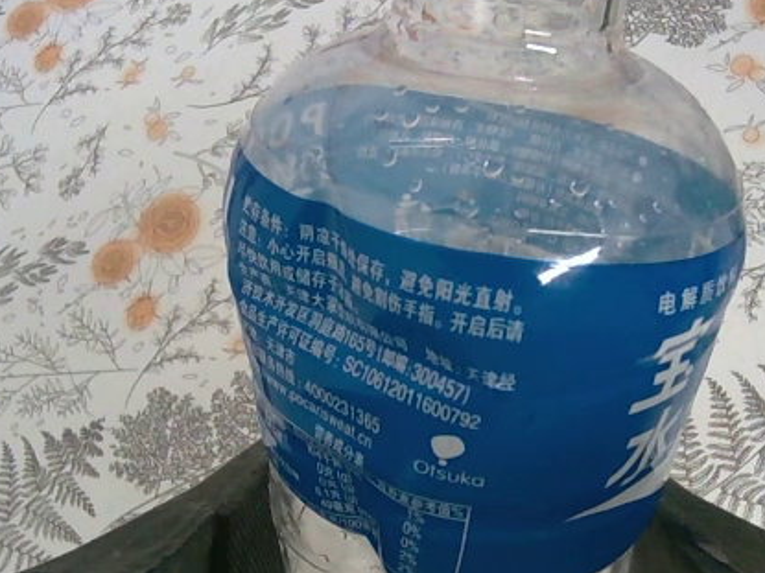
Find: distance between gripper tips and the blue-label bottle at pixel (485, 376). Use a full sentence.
The blue-label bottle at pixel (485, 376) is located 76 mm from the end effector's fingertips.
